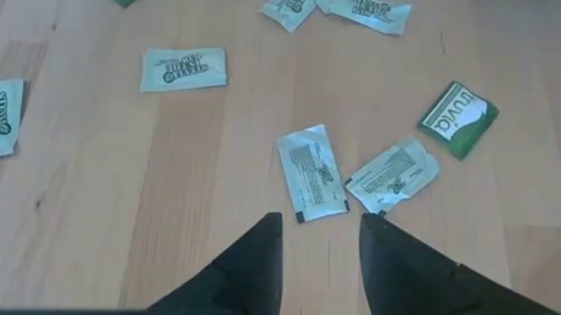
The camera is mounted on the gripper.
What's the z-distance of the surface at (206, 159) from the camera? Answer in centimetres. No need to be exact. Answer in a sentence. The camera is 27 cm from the surface at (206, 159).
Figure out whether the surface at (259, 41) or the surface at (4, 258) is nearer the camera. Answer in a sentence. The surface at (4, 258) is in front.
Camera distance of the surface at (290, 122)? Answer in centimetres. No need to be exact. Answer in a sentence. The surface at (290, 122) sits about 28 cm away.
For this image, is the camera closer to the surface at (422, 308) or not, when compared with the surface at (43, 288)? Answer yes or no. Yes
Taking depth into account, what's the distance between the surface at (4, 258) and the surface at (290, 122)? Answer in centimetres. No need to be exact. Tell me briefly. Roughly 20 cm in a straight line.
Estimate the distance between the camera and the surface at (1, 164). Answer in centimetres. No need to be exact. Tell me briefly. Around 26 cm.
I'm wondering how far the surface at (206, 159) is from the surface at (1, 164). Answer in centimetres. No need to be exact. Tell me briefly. Somewhere around 14 cm.
